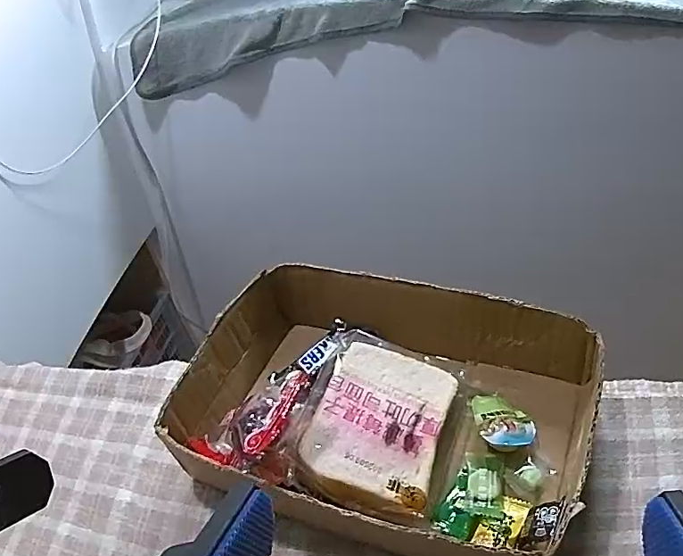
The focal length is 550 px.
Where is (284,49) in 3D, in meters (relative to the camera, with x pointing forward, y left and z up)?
(0.674, 0.083, 0.297)

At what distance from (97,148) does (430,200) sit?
1.634ft

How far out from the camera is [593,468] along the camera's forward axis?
0.313m

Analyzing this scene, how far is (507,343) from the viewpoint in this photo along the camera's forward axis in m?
0.369

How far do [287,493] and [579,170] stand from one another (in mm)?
603

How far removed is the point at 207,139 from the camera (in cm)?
78.6

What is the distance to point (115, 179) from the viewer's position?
794 mm

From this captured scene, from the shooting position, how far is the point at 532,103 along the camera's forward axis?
649 mm

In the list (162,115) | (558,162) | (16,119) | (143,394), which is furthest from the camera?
(162,115)

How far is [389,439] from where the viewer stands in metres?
0.315

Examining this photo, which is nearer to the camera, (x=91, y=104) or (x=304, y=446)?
(x=304, y=446)

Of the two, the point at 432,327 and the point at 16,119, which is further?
the point at 16,119

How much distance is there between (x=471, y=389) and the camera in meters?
0.371

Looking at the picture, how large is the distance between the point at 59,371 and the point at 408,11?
0.549 metres

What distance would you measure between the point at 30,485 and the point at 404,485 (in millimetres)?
206

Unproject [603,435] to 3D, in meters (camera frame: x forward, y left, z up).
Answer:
(0.328, -0.174, -0.105)

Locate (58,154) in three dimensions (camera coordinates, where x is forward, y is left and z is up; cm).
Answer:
(66.3, 38.8, 17.3)

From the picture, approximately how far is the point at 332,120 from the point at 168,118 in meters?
0.249

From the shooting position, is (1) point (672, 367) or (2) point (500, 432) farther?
(1) point (672, 367)

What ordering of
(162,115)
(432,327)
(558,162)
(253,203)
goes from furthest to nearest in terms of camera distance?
1. (253,203)
2. (162,115)
3. (558,162)
4. (432,327)

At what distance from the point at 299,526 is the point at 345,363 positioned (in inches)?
4.32

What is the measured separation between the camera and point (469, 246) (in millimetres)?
811

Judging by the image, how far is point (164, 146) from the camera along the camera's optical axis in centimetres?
80.4
